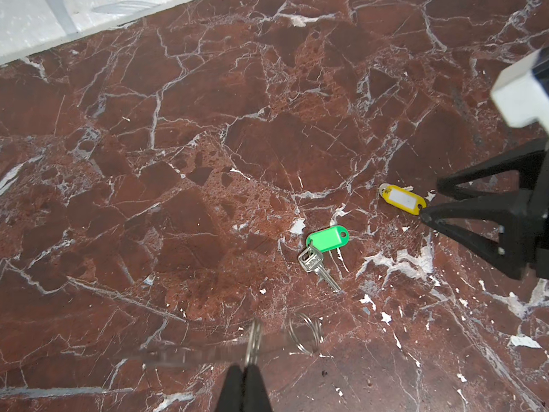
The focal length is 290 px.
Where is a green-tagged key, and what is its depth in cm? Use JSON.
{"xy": [332, 238], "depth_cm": 31.9}
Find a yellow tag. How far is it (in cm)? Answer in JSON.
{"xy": [397, 197], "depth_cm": 32.9}
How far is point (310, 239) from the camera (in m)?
0.317
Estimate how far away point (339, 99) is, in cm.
37.7
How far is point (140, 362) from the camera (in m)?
0.290
